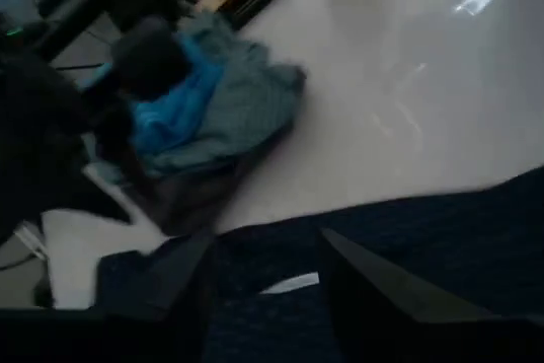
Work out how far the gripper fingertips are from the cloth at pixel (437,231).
23.3 centimeters.
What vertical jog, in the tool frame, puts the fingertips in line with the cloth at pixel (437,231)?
8.1 centimeters down.
